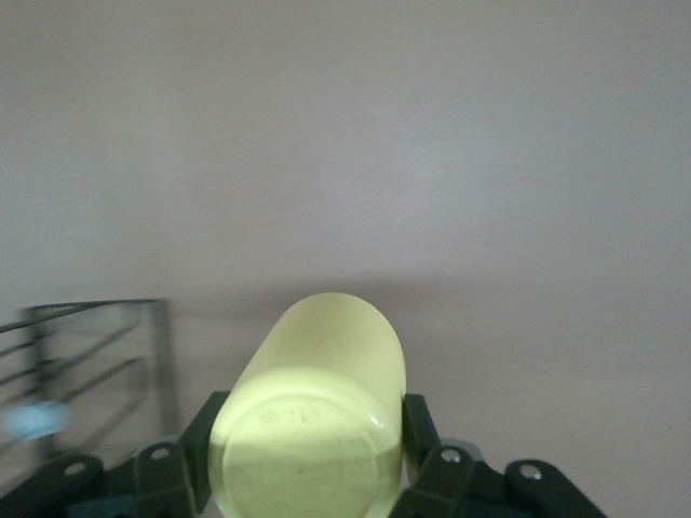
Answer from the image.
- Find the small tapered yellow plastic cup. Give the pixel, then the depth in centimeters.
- column 313, row 417, 12cm
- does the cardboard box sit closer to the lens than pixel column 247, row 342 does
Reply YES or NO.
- Cardboard box not visible.
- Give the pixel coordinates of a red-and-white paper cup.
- No red-and-white paper cup in view.
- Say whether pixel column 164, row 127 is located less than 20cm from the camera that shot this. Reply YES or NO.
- NO.
